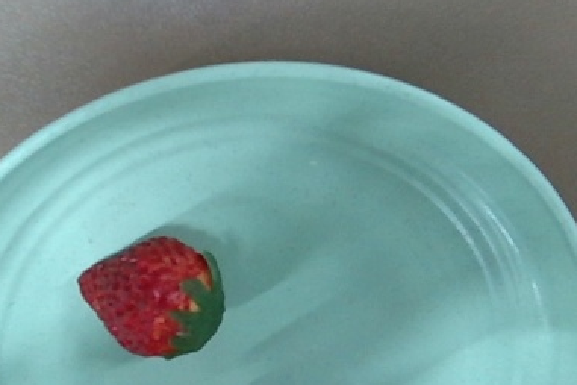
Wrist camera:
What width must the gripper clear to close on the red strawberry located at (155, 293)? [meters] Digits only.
0.031

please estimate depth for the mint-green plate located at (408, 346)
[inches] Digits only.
7.2

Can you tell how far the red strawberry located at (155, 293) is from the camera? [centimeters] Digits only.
14.1

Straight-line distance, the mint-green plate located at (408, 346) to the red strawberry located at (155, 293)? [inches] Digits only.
3.4

